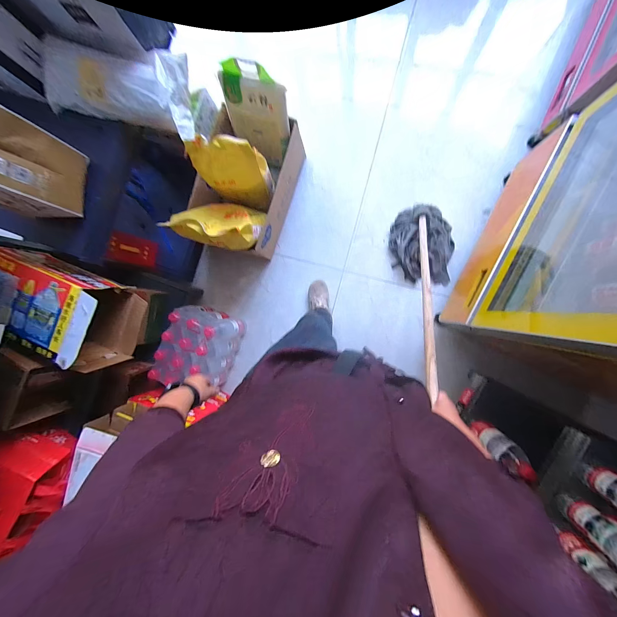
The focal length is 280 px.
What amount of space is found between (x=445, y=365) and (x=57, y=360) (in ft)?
4.575

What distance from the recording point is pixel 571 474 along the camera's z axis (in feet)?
2.211

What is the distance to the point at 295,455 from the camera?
0.191m

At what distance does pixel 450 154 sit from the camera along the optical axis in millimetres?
1381

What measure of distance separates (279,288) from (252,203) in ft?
1.390

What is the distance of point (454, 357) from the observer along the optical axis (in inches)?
48.69

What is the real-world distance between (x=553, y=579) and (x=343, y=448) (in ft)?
0.510

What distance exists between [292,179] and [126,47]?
68.7cm

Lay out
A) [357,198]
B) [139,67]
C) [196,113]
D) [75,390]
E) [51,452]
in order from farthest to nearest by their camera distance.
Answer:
1. [357,198]
2. [196,113]
3. [75,390]
4. [51,452]
5. [139,67]

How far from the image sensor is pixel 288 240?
1366 mm

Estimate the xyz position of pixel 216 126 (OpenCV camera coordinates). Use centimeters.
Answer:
(-41.8, -82.1, 124.9)

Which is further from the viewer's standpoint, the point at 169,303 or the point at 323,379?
the point at 169,303

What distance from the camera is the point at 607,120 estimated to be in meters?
0.759

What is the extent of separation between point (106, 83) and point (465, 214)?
4.630 feet

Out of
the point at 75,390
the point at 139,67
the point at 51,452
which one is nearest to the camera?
the point at 139,67

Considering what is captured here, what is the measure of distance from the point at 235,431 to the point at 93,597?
0.333 feet

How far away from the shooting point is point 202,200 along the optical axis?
4.045 feet

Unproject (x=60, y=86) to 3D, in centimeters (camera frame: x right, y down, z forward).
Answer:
(-72.3, -64.7, 80.5)

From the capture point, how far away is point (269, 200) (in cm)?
116.0

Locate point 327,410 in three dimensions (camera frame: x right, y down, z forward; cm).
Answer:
(1.5, 8.4, 22.8)

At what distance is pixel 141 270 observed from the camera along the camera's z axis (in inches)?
51.96

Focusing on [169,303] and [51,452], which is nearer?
[51,452]
